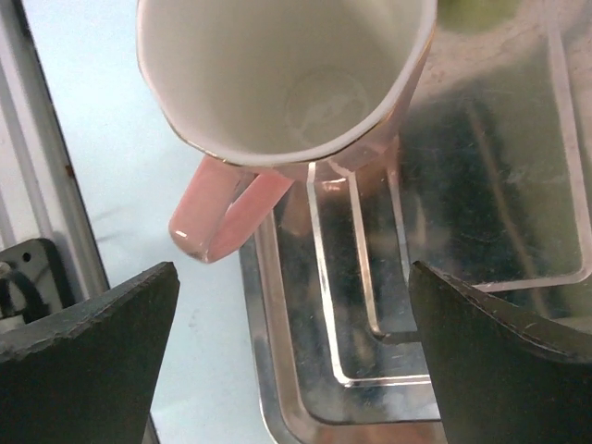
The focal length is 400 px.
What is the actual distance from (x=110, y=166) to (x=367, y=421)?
21.1cm

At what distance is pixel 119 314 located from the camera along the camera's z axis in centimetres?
10.1

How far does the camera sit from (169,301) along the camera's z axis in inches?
5.51

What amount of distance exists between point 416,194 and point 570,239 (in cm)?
7.5

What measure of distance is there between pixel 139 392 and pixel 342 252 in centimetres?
12.8

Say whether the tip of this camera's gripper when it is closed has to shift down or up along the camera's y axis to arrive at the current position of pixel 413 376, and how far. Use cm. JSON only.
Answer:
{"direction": "down", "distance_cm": 6.3}

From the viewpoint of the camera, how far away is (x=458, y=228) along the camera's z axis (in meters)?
0.203

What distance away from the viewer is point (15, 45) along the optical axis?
25.9cm

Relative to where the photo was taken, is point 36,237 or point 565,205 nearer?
point 565,205

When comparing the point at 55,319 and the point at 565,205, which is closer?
the point at 55,319

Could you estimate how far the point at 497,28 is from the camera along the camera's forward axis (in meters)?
0.198

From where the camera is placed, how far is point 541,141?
0.638 feet

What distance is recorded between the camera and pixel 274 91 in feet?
0.657

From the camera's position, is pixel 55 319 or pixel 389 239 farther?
pixel 389 239

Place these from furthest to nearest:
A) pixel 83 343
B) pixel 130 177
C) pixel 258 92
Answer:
pixel 130 177 → pixel 258 92 → pixel 83 343

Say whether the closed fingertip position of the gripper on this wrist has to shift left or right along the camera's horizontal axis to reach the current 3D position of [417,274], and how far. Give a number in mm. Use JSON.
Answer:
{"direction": "right", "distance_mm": 44}

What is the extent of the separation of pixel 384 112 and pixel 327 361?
0.512ft

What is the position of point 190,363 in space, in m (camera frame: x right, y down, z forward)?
(-0.063, 0.084, 0.235)

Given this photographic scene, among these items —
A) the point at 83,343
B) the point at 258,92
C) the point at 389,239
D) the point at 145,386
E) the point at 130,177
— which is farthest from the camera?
the point at 130,177

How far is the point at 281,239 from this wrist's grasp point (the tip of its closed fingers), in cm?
7.3

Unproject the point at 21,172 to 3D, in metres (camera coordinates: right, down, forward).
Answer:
(-0.179, -0.032, 0.256)

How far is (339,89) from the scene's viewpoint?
8.32 inches

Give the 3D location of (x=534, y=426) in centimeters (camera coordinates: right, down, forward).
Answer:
(4.4, 3.7, 7.2)

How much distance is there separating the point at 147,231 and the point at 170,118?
14.5 cm

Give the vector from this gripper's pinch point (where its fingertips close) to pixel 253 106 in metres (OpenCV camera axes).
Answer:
(-0.018, -0.071, 0.033)

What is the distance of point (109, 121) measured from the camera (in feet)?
0.802

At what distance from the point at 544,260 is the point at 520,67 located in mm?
96
